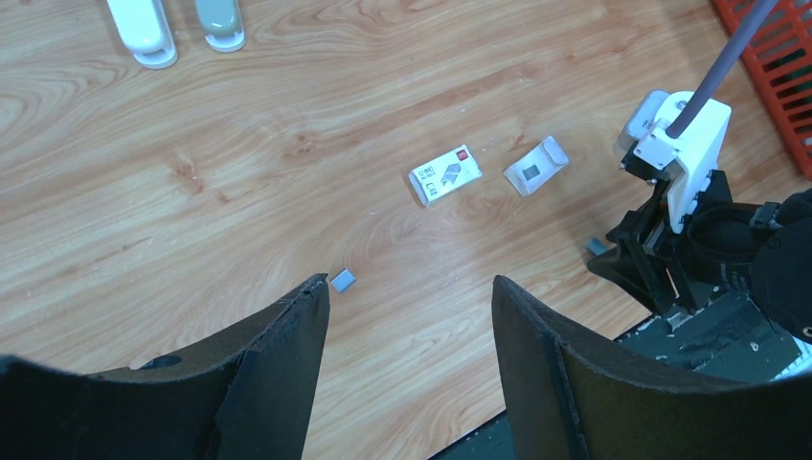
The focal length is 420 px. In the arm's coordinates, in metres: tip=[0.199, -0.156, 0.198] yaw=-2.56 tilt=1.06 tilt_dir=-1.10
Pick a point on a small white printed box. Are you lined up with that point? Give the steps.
Small white printed box: at (445, 174)
Going straight down, the gripper lands at: (361, 292)
Error right in the picture ≈ 0.065 m
Error up in the picture ≈ 0.097 m
Picture right, in the arm's axes = (cos(yaw), sin(yaw)) = (cos(-2.56), sin(-2.56)) = (-0.836, -0.549)
Picture up, in the arm's axes = (-sin(yaw), cos(yaw)) = (0.549, -0.836)
Move = error right · picture right + error up · picture up = 0.065 · (-0.836, -0.549) + 0.097 · (0.549, -0.836) = (-0.001, -0.117) m
Goal = tip + move = (0.199, -0.156) + (-0.001, -0.117) = (0.198, -0.273) m
Length of the move = √((-0.001)² + (-0.117)²) = 0.117 m
Lined up (within 0.02 m)? 0.117 ≥ 0.02, so no
